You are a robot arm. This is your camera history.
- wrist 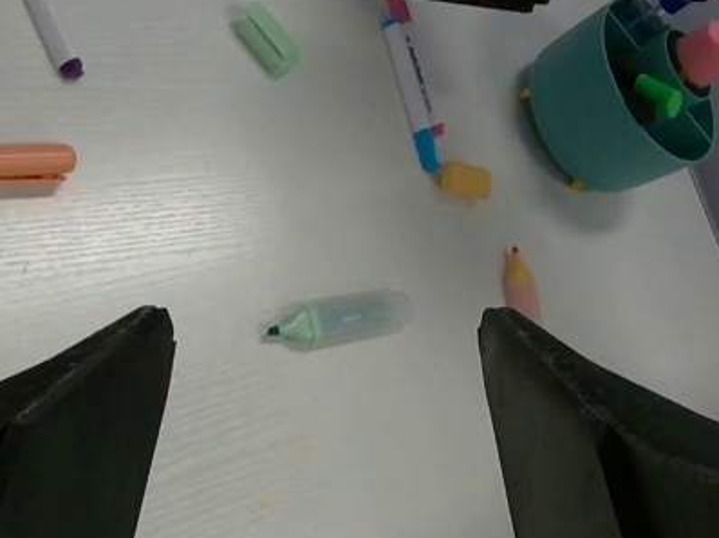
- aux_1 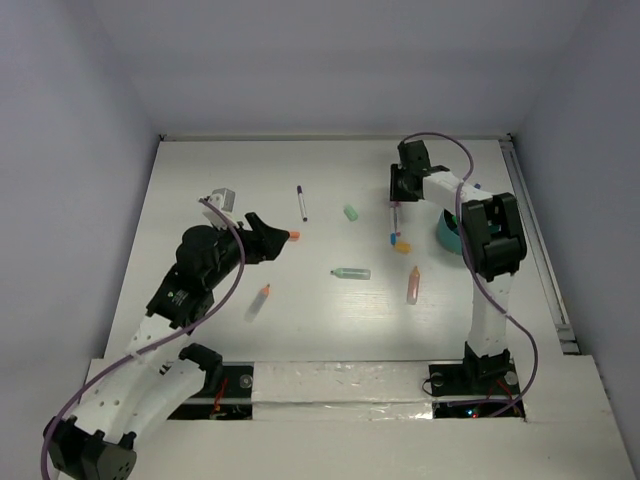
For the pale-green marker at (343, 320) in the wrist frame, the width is 2.8cm.
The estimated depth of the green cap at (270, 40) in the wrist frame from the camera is 44.7cm.
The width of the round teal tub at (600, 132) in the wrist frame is 11.6cm.
